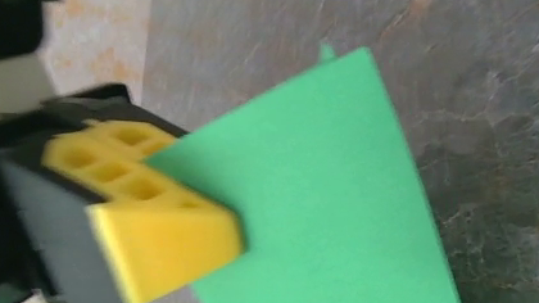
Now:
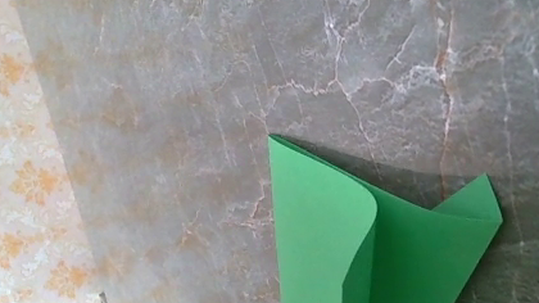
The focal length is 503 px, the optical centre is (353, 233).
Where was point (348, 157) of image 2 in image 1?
[476, 167]
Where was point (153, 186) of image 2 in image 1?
hidden
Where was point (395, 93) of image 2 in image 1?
[534, 124]
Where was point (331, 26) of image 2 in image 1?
[493, 76]
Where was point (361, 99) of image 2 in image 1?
[503, 126]
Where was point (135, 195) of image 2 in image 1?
hidden
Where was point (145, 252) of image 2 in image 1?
hidden
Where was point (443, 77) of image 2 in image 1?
out of view
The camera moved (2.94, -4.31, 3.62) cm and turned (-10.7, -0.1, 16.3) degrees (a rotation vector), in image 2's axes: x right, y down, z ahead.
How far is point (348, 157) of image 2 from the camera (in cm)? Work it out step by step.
Match in image 1: (476, 167)
Lens distortion: small
With the camera's turn undone = (476, 167) rotated by (10.7, 0.1, -16.3) degrees = (445, 35)
Disparity in y = 35 − 157 = -122 px
Pixels from centre = 35 − 233 = -198 px
Depth = (focal length × move down − pixels from centre × move ahead) / disparity = (503 × (-4.31) − (-198) × 3.62) / (-122) = (-2167.93 − (-716.76)) / (-122) = -1451.17 / (-122) = 11.9 cm
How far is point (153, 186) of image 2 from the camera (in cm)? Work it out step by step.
Match in image 1: hidden, so can't triangulate
Depth by eye ≈ 27.6 cm
